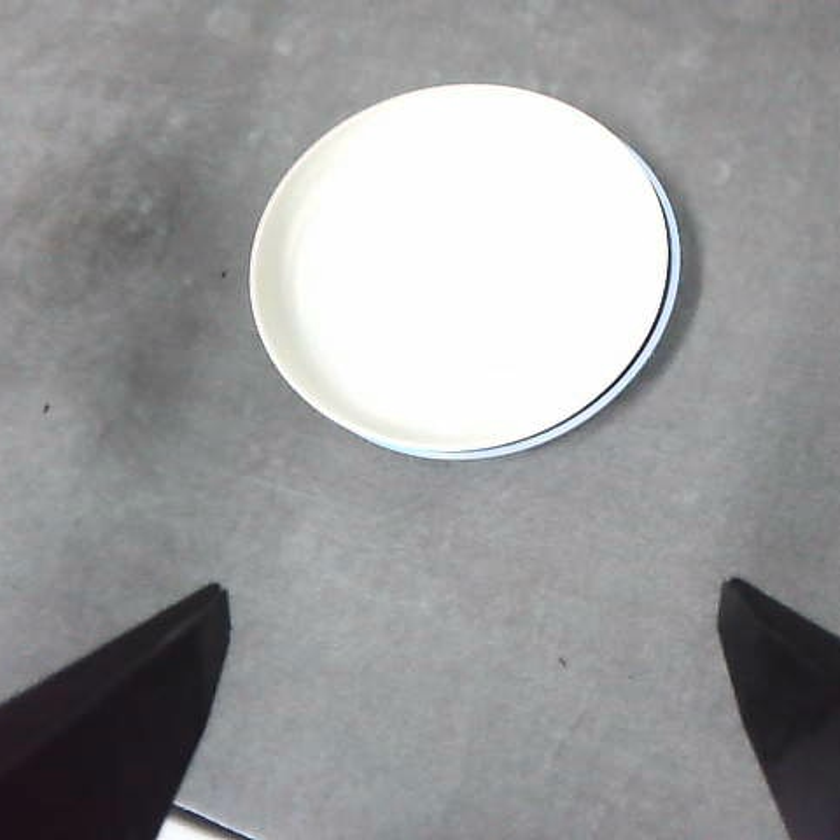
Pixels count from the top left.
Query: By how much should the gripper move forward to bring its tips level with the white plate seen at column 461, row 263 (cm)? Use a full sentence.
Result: Along the gripper's pointing direction, the white plate seen at column 461, row 263 lies ahead of the fingertips by 31.4 centimetres.
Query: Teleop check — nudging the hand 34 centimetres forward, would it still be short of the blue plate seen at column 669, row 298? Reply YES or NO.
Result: NO.
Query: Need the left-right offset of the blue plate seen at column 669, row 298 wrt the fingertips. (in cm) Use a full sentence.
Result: In the left-right direction, the blue plate seen at column 669, row 298 is displaced from the claw by 9.0 centimetres to the right.
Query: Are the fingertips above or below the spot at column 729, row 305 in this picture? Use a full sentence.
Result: The fingertips appear below the spot at column 729, row 305 in the picture.
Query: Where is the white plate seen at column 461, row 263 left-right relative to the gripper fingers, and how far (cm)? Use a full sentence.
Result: Lining my fingers up with the white plate seen at column 461, row 263 takes a sideways move of 0.7 centimetres to the left.
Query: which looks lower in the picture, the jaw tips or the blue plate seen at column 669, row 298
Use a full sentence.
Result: The jaw tips are lower in the picture.
